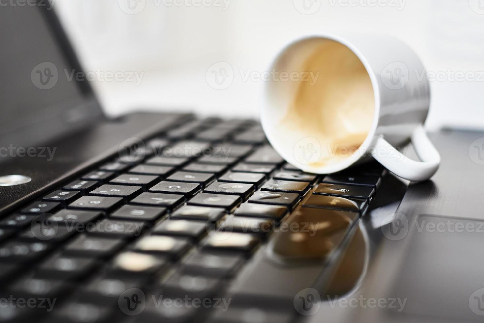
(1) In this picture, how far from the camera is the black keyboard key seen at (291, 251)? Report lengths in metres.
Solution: 0.259 m.
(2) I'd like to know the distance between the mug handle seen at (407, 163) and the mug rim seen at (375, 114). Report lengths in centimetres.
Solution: 2.5 cm.
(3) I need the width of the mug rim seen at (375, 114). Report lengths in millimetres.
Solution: 58 mm.
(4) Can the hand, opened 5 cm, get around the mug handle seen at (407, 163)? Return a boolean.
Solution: True
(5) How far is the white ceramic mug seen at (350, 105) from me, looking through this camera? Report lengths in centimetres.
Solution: 35.6 cm.
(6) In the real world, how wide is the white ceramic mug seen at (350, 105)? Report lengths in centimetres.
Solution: 6.2 cm.
